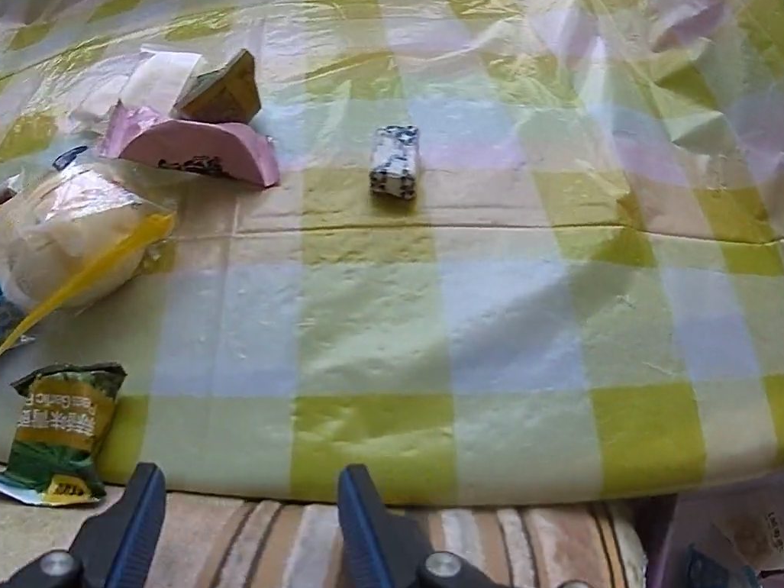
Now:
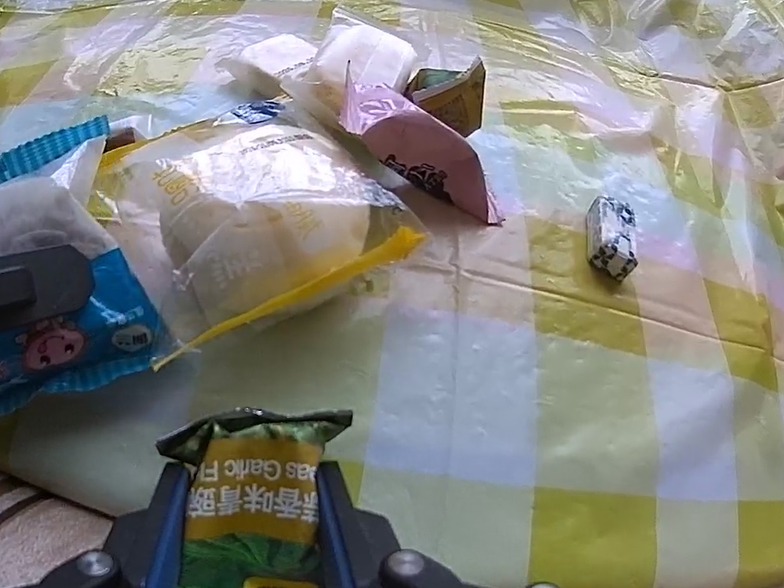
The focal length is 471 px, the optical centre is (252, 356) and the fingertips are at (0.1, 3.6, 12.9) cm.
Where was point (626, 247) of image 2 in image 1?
[400, 167]
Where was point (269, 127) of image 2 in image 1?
[69, 169]
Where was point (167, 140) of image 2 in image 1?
[24, 193]
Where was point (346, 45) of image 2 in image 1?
[139, 77]
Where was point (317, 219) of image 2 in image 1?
[75, 230]
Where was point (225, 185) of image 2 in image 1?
[28, 222]
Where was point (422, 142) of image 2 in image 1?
[178, 142]
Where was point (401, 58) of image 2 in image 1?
[187, 72]
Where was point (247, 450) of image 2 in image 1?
[50, 387]
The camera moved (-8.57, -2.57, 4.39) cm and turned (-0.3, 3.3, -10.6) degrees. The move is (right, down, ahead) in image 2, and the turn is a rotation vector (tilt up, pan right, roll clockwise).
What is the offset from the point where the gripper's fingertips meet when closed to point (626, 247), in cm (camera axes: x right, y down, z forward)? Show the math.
In image 1: (400, 167)
Lens distortion: too large to triangulate
Estimated depth ≈ 14.2 cm
Right of the camera ≈ 15.2 cm
Down from the camera ≈ -4.4 cm
From the fingertips = (right, down, depth) - fingertips = (15.2, -4.4, 14.2) - (0.1, 3.6, 12.9) = (15.1, -8.0, 1.3) cm
Between the fingers? no
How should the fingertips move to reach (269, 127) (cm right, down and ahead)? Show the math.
In image 1: (69, 169)
Lens distortion: too large to triangulate
Estimated depth ≈ 14.8 cm
Right of the camera ≈ 0.6 cm
Down from the camera ≈ -7.9 cm
From the fingertips = (right, down, depth) - fingertips = (0.6, -7.9, 14.8) - (0.1, 3.6, 12.9) = (0.5, -11.5, 1.9) cm
Between the fingers? no
